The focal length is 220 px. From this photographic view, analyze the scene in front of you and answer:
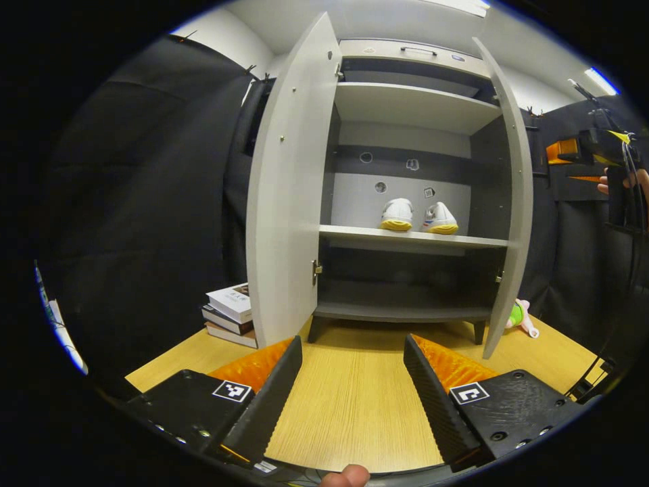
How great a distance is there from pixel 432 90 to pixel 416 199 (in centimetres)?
41.7

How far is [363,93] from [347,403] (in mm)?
845

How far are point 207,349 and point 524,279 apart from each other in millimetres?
1461

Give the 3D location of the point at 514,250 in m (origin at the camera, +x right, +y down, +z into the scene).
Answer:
(0.409, 0.016, 0.334)

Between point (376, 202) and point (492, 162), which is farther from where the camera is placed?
point (376, 202)

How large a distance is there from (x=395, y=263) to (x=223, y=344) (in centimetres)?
62.7

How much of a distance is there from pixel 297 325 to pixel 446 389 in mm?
358

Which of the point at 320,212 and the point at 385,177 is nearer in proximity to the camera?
the point at 320,212

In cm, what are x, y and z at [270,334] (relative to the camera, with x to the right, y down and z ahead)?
(-8.2, 14.6, 27.9)

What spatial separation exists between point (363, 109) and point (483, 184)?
0.467m

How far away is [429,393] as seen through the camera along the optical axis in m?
0.075

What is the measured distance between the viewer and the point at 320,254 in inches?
21.69

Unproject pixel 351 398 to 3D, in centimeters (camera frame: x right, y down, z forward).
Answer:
(3.6, 35.2, 32.7)

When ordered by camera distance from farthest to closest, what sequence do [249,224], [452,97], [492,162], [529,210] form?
[492,162] > [452,97] > [529,210] > [249,224]

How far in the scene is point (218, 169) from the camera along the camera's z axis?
87.1 cm

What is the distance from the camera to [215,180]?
874mm

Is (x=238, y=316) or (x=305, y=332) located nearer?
(x=238, y=316)

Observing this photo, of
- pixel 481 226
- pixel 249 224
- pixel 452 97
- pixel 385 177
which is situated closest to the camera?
pixel 249 224

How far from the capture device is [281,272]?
0.317 metres

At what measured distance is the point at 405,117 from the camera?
55.6 cm

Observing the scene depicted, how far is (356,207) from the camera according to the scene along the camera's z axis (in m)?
0.723

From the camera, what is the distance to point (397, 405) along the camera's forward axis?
11.36 inches

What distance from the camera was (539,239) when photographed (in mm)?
709
